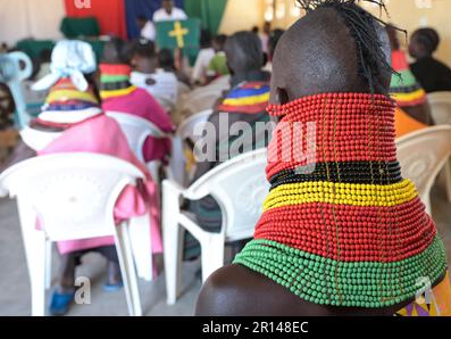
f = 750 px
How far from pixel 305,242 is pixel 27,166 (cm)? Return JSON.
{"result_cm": 161.2}
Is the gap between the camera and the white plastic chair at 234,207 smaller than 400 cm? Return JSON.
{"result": true}
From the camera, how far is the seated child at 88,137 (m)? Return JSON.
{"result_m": 3.392}
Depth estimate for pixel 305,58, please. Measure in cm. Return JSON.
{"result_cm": 206.6}
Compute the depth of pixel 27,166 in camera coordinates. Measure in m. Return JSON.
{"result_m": 3.193}
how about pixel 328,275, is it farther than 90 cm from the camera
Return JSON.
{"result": true}
